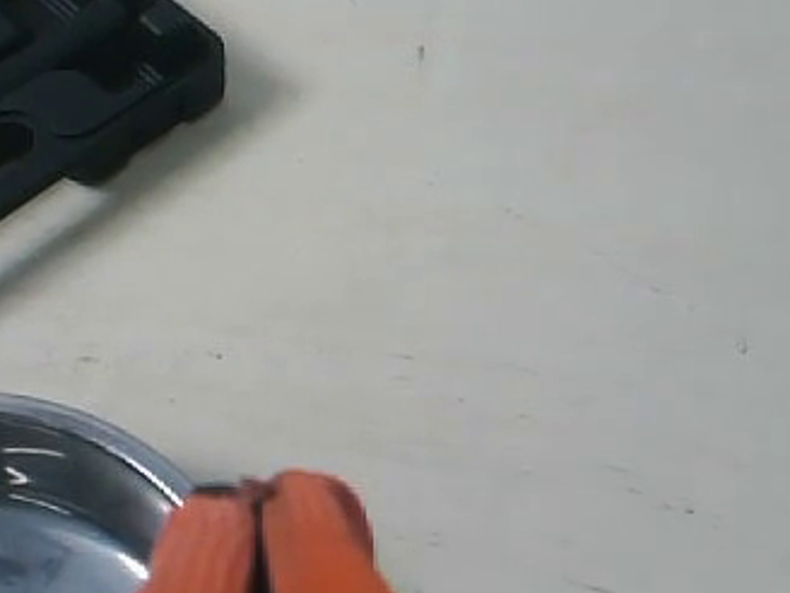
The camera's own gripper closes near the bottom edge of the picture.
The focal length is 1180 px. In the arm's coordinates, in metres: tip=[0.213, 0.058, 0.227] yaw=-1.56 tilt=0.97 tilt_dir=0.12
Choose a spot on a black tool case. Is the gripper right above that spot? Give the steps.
Black tool case: at (15, 61)
Spot straight below the gripper: below the image
Offset right in the image ~ -0.134 m
Offset up in the image ~ 0.303 m
Image right, in the arm's axes = (cos(yaw), sin(yaw)) = (cos(-1.56), sin(-1.56)) = (0.011, -1.000)
Image up, in the arm's axes = (-sin(yaw), cos(yaw)) = (1.000, 0.011)
Move = offset right * image right + offset up * image up = -0.134 * (0.011, -1.000) + 0.303 * (1.000, 0.011) = (0.302, 0.137) m
Goal = tip + move = (0.213, 0.058) + (0.302, 0.137) = (0.515, 0.195) m
Distance to move = sqrt(0.302**2 + 0.137**2) = 0.332 m
Lined up (within 0.02 m)? 0.332 >= 0.02, so no
